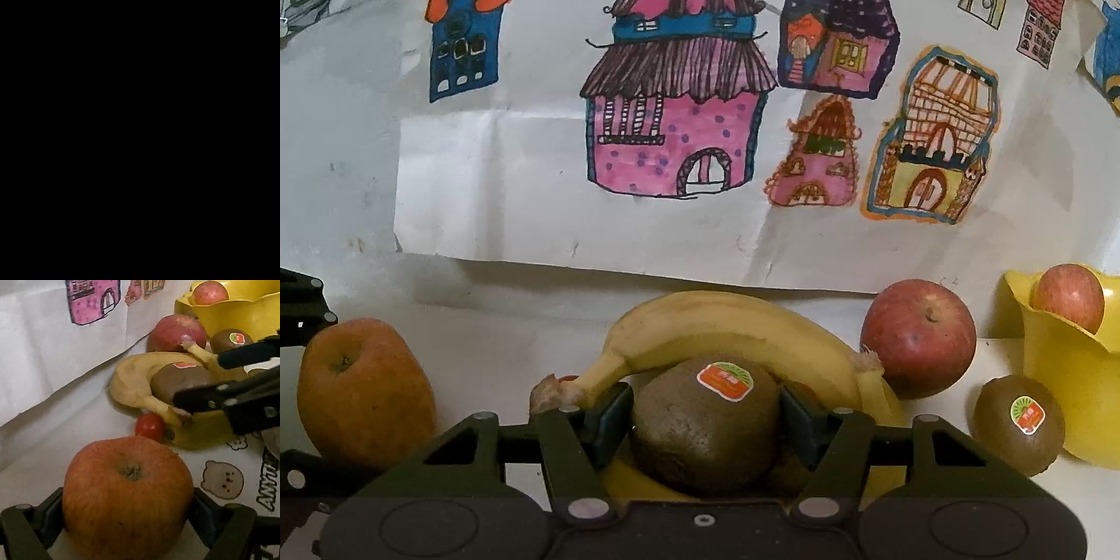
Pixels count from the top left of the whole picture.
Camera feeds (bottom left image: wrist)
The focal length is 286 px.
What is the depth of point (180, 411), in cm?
20.9
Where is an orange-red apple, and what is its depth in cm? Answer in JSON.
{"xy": [127, 500], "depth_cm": 11.1}
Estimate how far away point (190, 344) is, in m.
0.306
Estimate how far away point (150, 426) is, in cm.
21.1
